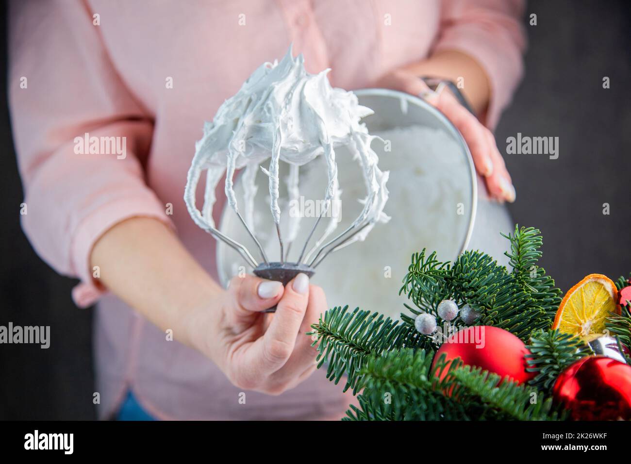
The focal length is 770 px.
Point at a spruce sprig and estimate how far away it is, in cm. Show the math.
Position in the image: (486, 285)
Opposite edges: (403, 283), (559, 290)
Size in the image = sqrt((559 - 403)**2 + (290 - 283)**2) = 156 px
Actual size ~ 10.3 cm
Distance = focal length * actual size / size in the image = 770 * 10.3 / 156 = 50.8 cm
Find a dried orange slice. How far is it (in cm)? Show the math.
Position in the image: (587, 306)
Opposite edges: (561, 331), (612, 281)
Size in the image = sqrt((612 - 561)**2 + (331 - 281)**2) = 71 px
Actual size ~ 4.7 cm
Distance = focal length * actual size / size in the image = 770 * 4.7 / 71 = 51.0 cm
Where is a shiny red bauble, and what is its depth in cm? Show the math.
Position in the image: (488, 351)
Opposite edges: (444, 342), (534, 373)
Size in the image = sqrt((534 - 444)**2 + (373 - 342)**2) = 95 px
Actual size ~ 5.6 cm
Distance = focal length * actual size / size in the image = 770 * 5.6 / 95 = 45.4 cm
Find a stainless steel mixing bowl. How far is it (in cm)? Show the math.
Position in the image: (399, 245)
Opposite edges: (220, 276), (482, 182)
Size in the image = sqrt((482 - 220)**2 + (276 - 182)**2) = 278 px
Actual size ~ 24.9 cm
Distance = focal length * actual size / size in the image = 770 * 24.9 / 278 = 69.0 cm
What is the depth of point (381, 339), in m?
0.493
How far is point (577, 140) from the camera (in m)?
0.996
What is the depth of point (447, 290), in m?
0.508
